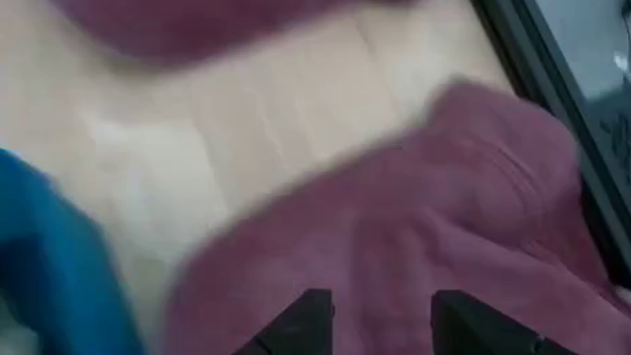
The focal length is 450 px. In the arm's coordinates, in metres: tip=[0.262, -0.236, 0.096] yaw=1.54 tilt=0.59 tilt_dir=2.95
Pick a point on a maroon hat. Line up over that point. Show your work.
Maroon hat: pixel (170, 17)
Where the gripper would land: (353, 307)
Error right in the picture ≈ -0.080 m
Error up in the picture ≈ 0.127 m
Picture right, in the arm's axes = (cos(yaw), sin(yaw)) = (cos(1.54), sin(1.54)) = (0.031, 1.000)
Picture up, in the arm's axes = (-sin(yaw), cos(yaw)) = (-1.000, 0.031)
Move = error right · picture right + error up · picture up = -0.080 · (0.031, 1.000) + 0.127 · (-1.000, 0.031) = (-0.129, -0.076) m
New position = tip + move = (0.262, -0.236) + (-0.129, -0.076) = (0.133, -0.312) m
Length of the move = √((-0.129)² + (-0.076)²) = 0.150 m
Already lined up (within 0.02 m)? 0.150 ≥ 0.02, so no
